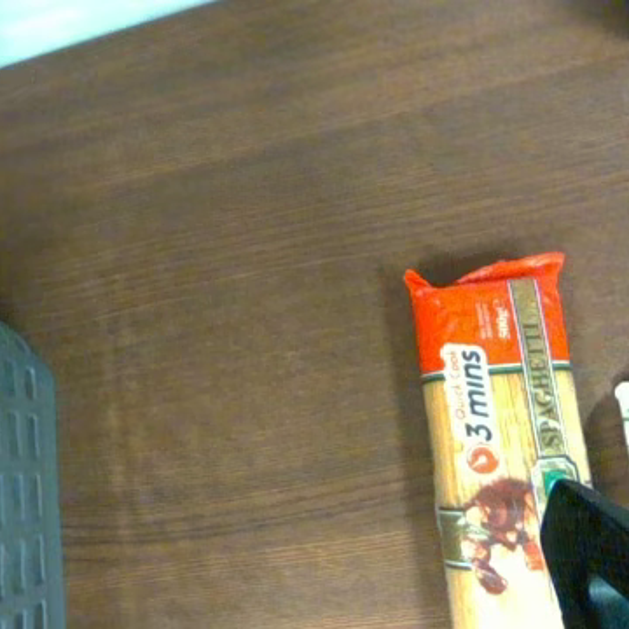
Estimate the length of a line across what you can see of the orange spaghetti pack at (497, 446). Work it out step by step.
True size: about 8.1 cm
Edges: (434, 455), (583, 436)
Size in pixels = sqrt((583 - 434)^2 + (455 - 436)^2) = 150 px
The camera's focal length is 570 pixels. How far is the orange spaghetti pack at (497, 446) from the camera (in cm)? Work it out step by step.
Distance from the camera = focal length * true size / size in pixels = 570 * 8.1 / 150 = 30.8 cm
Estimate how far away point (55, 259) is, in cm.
44.2
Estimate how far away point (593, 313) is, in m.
0.354
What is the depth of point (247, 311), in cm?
40.0
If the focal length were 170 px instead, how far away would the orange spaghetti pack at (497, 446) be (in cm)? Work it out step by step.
Distance from the camera = focal length * true size / size in pixels = 170 * 8.1 / 150 = 9.2 cm
